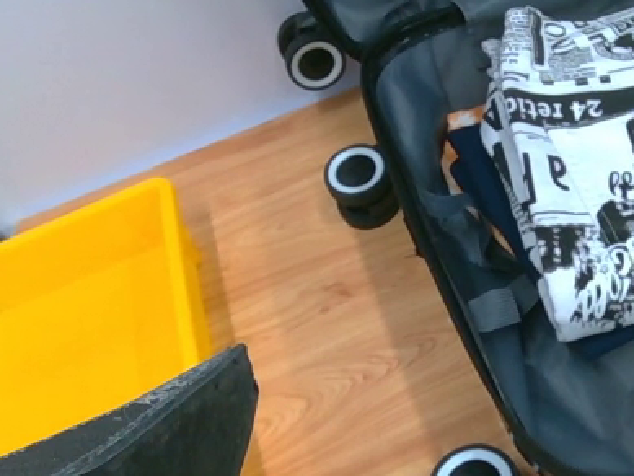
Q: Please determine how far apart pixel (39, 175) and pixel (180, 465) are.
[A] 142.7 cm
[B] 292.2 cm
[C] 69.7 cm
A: [C]
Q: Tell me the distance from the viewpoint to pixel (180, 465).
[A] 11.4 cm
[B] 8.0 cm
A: [A]
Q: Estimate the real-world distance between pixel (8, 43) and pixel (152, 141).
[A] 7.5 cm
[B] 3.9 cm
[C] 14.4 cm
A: [C]
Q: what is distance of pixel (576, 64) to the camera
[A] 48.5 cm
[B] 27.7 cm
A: [A]
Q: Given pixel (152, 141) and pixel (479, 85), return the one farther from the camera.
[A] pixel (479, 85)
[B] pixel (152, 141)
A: [B]
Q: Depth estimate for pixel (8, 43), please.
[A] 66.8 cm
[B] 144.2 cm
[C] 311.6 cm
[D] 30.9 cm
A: [A]
